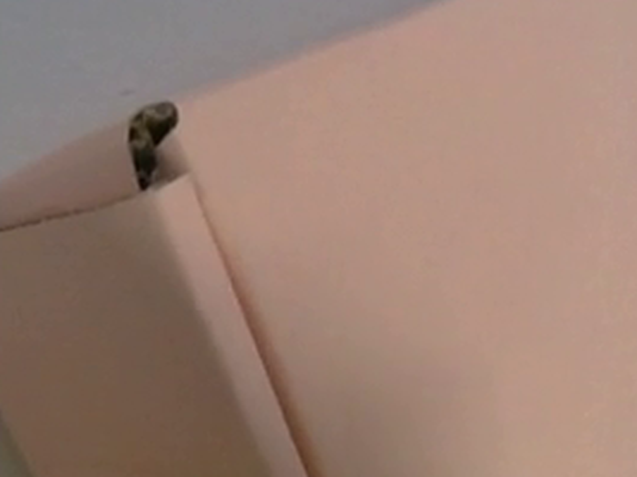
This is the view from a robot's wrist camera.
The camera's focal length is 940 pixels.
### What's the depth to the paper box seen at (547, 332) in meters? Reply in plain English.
The paper box seen at (547, 332) sits about 0.105 m away.

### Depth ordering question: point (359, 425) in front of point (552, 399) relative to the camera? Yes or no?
Yes

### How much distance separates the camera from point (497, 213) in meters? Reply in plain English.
The camera is 0.100 m from point (497, 213).

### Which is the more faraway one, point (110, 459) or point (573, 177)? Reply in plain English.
Point (573, 177).

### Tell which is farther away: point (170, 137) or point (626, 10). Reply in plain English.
Point (626, 10), it's more distant.

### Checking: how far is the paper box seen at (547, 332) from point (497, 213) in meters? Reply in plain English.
Somewhere around 0.016 m.

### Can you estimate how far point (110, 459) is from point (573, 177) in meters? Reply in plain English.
It comes to 0.064 m.

